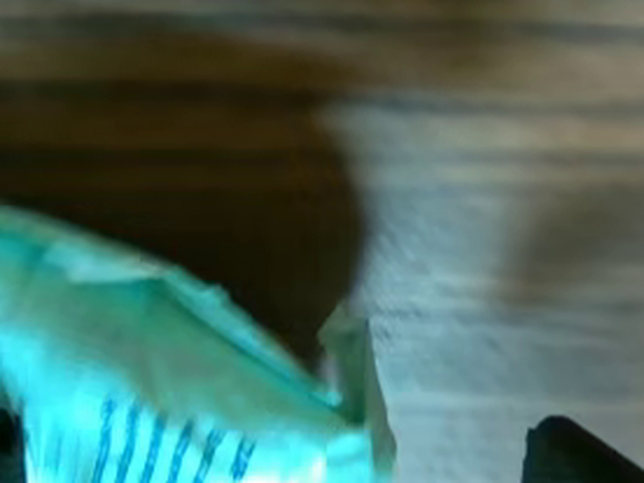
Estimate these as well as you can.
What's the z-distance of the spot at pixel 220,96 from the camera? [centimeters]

9.4

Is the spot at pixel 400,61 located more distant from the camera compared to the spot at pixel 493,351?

no

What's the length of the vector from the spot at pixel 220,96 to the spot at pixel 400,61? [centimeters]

2.3

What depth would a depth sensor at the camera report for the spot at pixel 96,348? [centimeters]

9.9

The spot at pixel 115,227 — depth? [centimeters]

10.5

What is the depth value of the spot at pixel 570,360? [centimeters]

11.7

